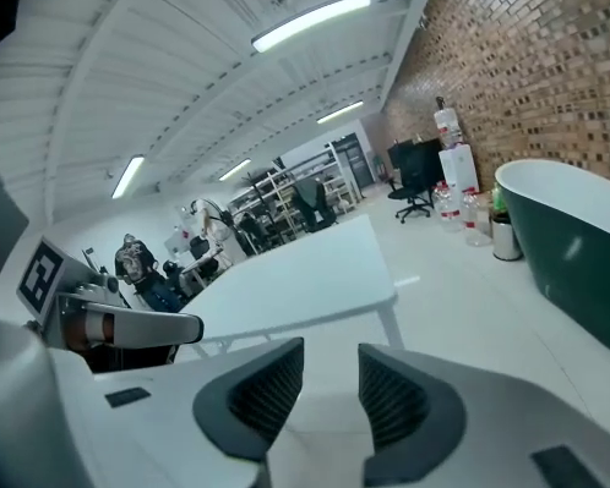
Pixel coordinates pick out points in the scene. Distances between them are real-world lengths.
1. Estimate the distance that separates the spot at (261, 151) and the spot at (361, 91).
3.05 meters.
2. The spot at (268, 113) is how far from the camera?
3.25 meters.
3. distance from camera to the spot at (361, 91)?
3.54 meters.
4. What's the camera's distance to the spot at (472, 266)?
1.02 meters.
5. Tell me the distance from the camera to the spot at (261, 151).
4.94 meters.
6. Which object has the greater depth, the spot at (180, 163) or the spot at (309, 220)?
The spot at (180, 163).
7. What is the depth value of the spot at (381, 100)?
3.72 meters.
